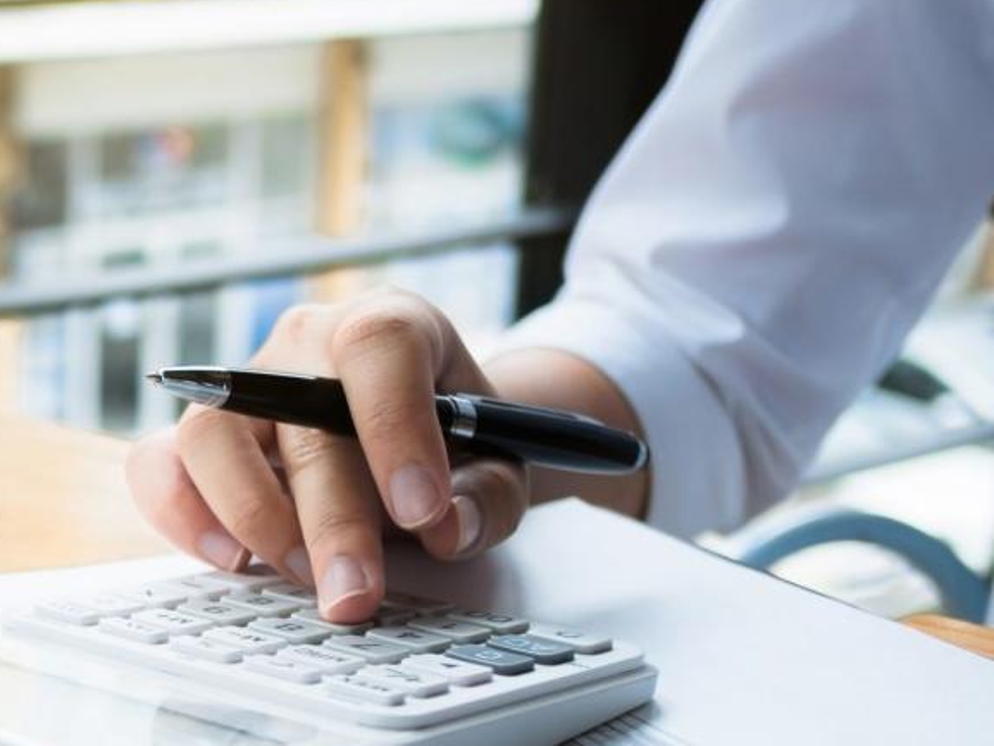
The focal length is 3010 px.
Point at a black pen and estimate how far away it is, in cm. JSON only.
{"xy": [452, 416], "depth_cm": 74.5}
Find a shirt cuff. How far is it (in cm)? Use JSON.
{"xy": [657, 407], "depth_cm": 88.4}
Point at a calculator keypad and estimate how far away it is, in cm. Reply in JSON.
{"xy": [324, 652], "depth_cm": 64.6}
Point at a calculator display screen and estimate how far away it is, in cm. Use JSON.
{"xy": [92, 707], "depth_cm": 61.2}
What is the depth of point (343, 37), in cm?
221.1
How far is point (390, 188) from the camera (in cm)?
241.4
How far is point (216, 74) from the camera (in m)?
2.18
